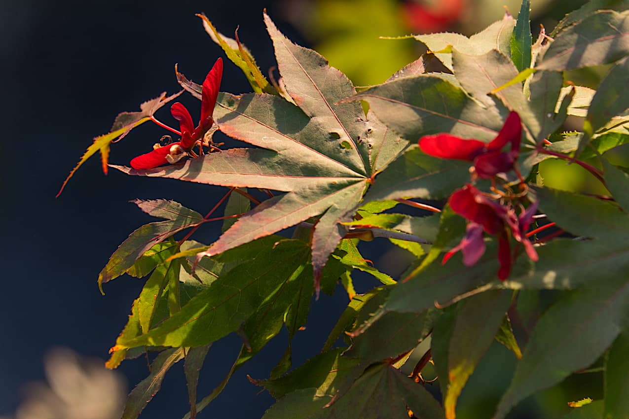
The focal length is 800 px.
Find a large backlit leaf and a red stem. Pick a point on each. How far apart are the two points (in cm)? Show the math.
Large backlit leaf: pixel (295, 151), depth ~ 21.4 cm
Red stem: pixel (577, 161), depth ~ 18.8 cm
Difference across the image ~ 6.7 cm
Depth difference = 21.4 - 18.8 = 2.6 cm
Distance = sqrt(difference across the image**2 + depth difference**2) = sqrt(6.7**2 + 2.6**2) = 7.2 cm
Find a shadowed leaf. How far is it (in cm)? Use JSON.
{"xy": [228, 298], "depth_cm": 21.5}
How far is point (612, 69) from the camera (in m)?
0.187
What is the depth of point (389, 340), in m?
0.203
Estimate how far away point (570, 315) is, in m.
0.173
